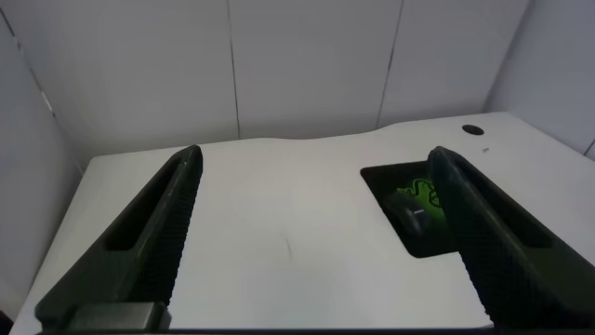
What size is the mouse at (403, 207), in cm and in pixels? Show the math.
Actual size ≈ 9.6 cm
Endpoints: (392, 194), (425, 231)
Apparent size = √((425 − 392)² + (231 − 194)²) = 50 px
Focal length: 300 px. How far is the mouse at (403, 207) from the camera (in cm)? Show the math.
Depth = focal length × actual size / apparent size = 300 × 9.6 / 50 = 57.6 cm
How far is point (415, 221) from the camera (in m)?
0.55
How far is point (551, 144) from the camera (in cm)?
80.6
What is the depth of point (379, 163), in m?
0.71
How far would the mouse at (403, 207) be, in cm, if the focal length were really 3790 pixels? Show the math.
Depth = focal length × actual size / apparent size = 3790 × 9.6 / 50 = 727.7 cm
